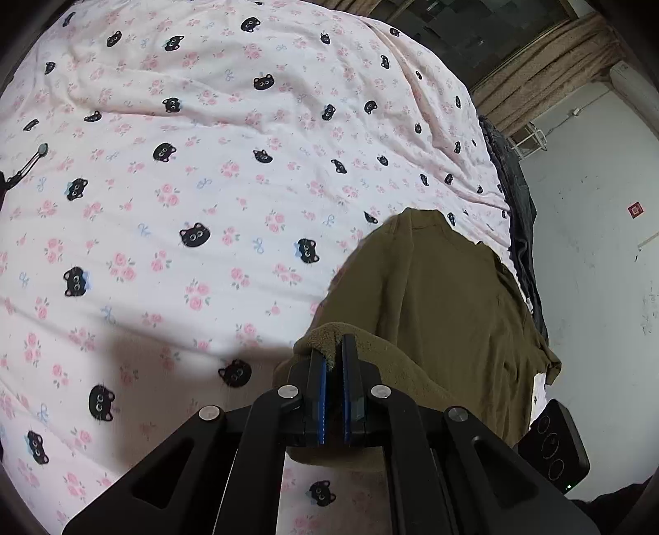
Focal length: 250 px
**Question:** Checking: how far is the point at (420, 178) from my camera right now?
A. 761 mm B. 1621 mm C. 522 mm D. 1111 mm
**Answer:** C

**Question:** What's the z-distance of the olive garment at (445, 296) from the camera?
A. 595 mm B. 233 mm C. 951 mm D. 372 mm
**Answer:** D

**Question:** Report the point-to-point distance between the olive garment at (445, 296) and the point at (473, 141).
A. 332 mm B. 513 mm C. 793 mm
**Answer:** B

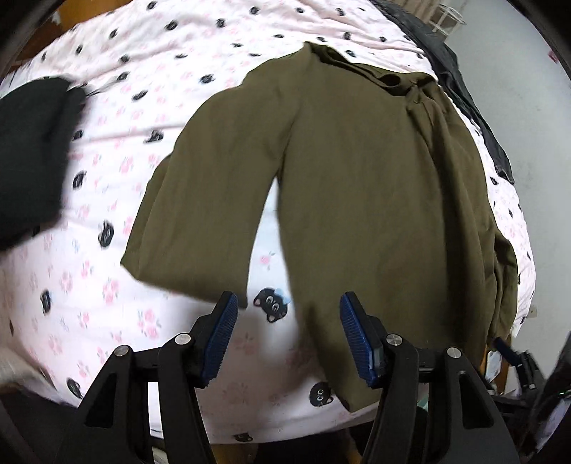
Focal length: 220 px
**Question:** Checking: how far is the point at (298, 427) from my camera right now?
A. 83 mm B. 173 mm
**Answer:** B

**Question:** What's the z-distance of the point at (212, 329) from the camera?
A. 60 mm B. 86 mm
**Answer:** B

**Question:** Report the point-to-point distance between the point at (329, 392) and the olive-green garment at (375, 186).
A. 122 mm B. 33 mm C. 63 mm D. 235 mm
**Answer:** D

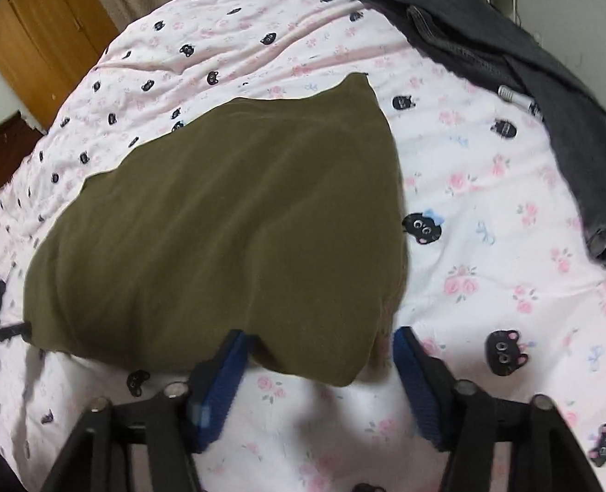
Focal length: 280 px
**Question:** Checking: how far is the point at (197, 79) from my camera right now?
A. 478 mm B. 792 mm
**Answer:** A

**Question:** What's the z-distance of the point at (220, 396) from the camera?
A. 80 mm B. 166 mm
**Answer:** A

**Question:** Report the point-to-point distance between the point at (220, 396) and the point at (197, 79).
A. 863 mm B. 395 mm C. 584 mm
**Answer:** C

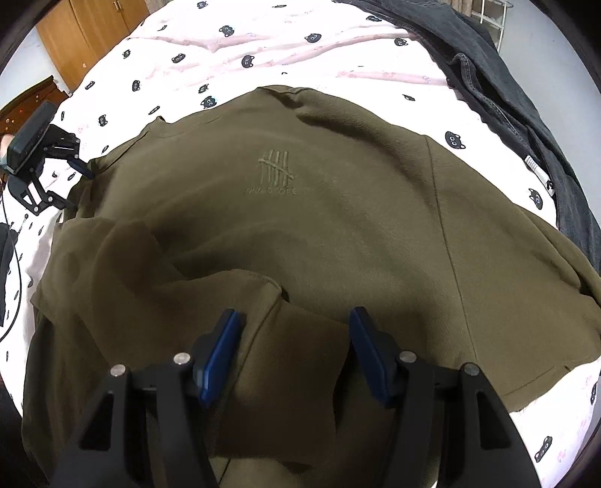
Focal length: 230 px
**Question:** Checking: how far is the point at (200, 113) from my camera right now?
A. 252 mm B. 175 mm
**Answer:** A

**Question:** What's the z-distance of the point at (228, 84) from the camera?
A. 218 mm B. 146 mm C. 488 mm D. 326 mm
**Answer:** D

**Question:** Report the point-to-point distance between the point at (197, 100) and the point at (228, 84).
A. 39 mm B. 64 mm C. 23 mm
**Answer:** B

